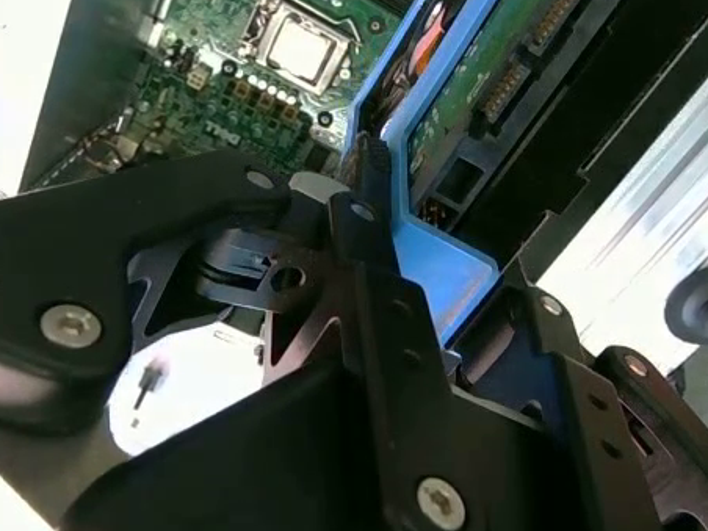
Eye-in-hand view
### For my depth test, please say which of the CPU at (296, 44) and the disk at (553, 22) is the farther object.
The CPU.

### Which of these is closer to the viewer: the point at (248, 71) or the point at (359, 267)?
The point at (359, 267).

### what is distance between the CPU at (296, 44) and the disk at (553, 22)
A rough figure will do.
320 millimeters.

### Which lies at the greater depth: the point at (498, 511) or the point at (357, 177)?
The point at (357, 177).

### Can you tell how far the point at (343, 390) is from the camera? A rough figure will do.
84 millimeters.

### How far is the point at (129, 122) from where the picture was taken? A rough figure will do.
453 millimeters.

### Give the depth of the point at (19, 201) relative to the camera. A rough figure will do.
83 millimeters.

